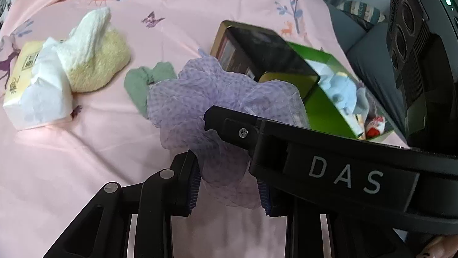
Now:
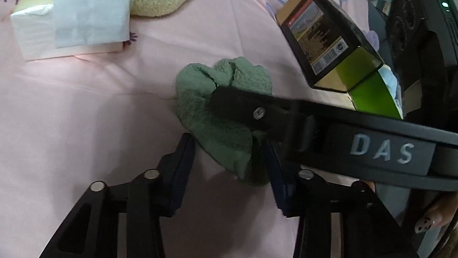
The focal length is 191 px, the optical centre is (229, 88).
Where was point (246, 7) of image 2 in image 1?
[178, 60]
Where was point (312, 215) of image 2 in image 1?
on the gripper
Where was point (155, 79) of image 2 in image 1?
[92, 138]
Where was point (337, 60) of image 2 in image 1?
hidden
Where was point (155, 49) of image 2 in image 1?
[93, 116]
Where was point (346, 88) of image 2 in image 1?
hidden
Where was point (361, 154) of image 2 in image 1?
on the gripper
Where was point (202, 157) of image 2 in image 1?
hidden
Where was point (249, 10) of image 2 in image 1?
[180, 61]
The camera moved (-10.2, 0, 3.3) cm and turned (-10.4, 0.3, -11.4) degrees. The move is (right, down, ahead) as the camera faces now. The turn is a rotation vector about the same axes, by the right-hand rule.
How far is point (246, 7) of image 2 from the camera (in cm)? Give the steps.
Match in image 1: (178, 60)
Lens distortion: too large to triangulate
Depth: about 28.1 cm
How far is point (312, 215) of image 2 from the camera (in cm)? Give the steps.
Match in image 1: it moves with the camera, so can't triangulate
Depth: about 5.2 cm
